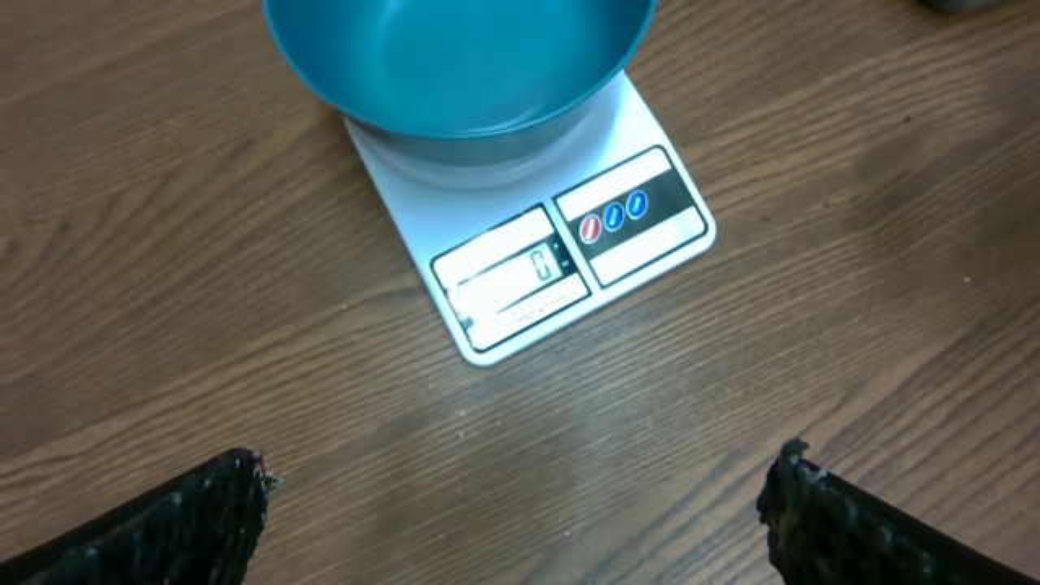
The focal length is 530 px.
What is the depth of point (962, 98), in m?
0.314
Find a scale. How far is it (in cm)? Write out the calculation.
Pixel: (540, 233)
Opposite edges: (408, 248), (656, 123)
Size in pixels = √((656 − 408)² + (248 − 123)²) = 278 px
Physical size ≈ 15.0 cm
Distance = focal length × physical size / size in pixels = 530 × 15.0 / 278 = 28.6 cm
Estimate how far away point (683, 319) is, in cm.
28.7
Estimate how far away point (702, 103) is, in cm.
31.5
